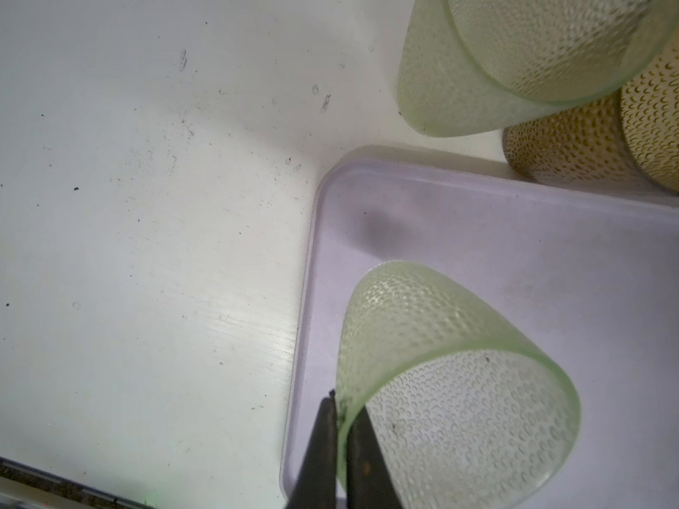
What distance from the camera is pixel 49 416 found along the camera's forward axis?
23.4 centimetres

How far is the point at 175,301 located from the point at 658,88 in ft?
0.91

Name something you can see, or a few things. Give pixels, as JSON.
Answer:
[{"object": "pale green glass", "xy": [419, 330]}]

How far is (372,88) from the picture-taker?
0.622 feet

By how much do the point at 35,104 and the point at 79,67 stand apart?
3.9cm

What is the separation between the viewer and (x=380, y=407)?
12.7cm

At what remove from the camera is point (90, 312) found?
217 mm

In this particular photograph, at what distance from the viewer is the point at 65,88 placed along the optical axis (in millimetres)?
189

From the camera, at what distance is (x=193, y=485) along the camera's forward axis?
246 millimetres

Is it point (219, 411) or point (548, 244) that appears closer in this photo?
point (548, 244)

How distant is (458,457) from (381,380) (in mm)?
64

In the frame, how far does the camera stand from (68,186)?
20.1cm

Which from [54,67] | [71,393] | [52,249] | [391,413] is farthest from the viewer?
[71,393]

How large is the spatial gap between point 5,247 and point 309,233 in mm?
220

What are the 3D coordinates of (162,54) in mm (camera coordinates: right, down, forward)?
(-116, -123, 186)

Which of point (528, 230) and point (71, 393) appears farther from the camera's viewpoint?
point (71, 393)

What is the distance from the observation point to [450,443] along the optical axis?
0.380ft

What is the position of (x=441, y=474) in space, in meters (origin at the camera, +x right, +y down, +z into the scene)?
(0.039, 0.078, 0.110)
